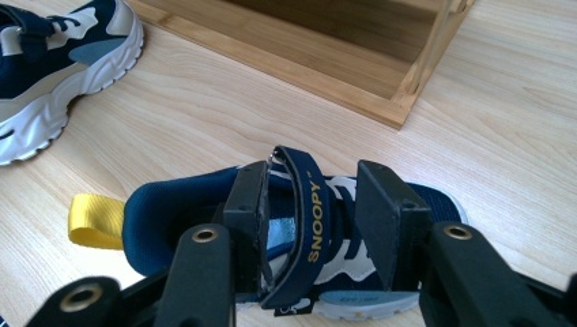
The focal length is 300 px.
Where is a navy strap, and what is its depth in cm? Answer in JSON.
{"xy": [309, 254], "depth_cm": 14.0}
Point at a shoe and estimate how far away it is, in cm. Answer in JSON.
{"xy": [68, 52], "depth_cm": 29.9}
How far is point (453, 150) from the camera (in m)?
0.257
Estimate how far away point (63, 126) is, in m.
0.313
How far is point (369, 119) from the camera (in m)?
0.281
